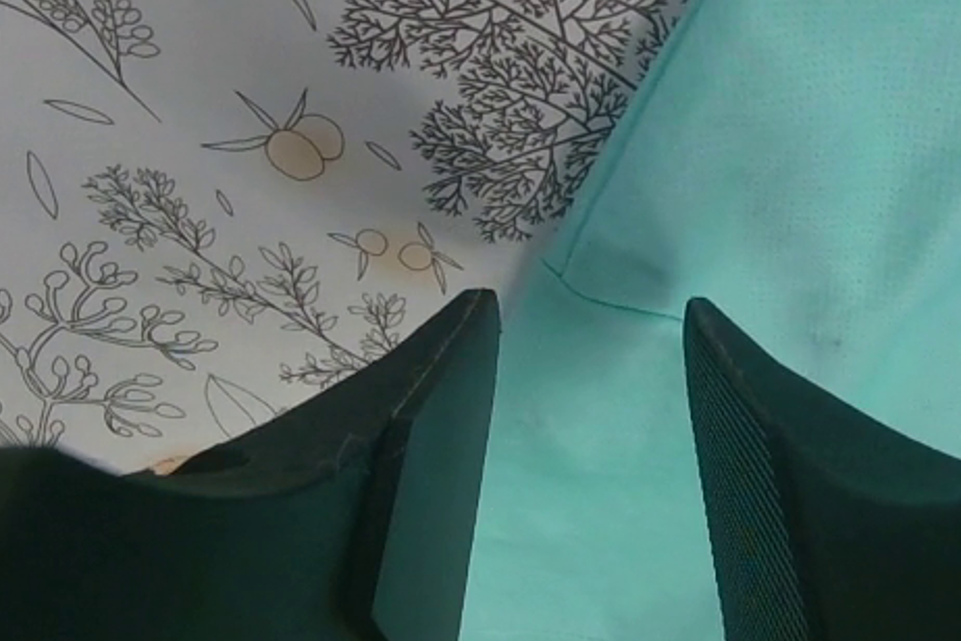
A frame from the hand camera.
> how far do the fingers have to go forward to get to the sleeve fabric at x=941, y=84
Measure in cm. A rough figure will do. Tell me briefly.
About 3 centimetres, forward only.
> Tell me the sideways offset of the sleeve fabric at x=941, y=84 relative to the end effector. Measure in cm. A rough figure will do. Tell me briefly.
Approximately 6 centimetres right.
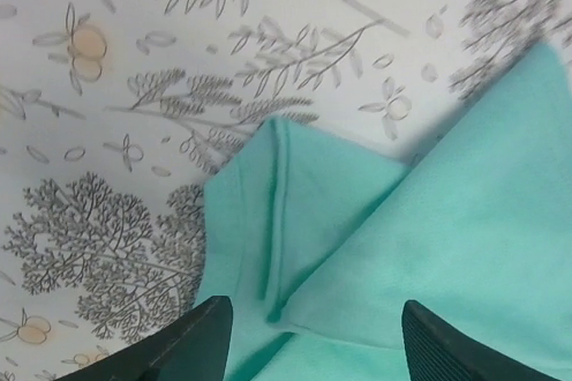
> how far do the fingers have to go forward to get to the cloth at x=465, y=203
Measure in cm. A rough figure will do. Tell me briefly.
About 5 centimetres, forward only.
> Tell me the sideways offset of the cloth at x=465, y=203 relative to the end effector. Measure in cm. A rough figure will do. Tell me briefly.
Approximately 6 centimetres right.
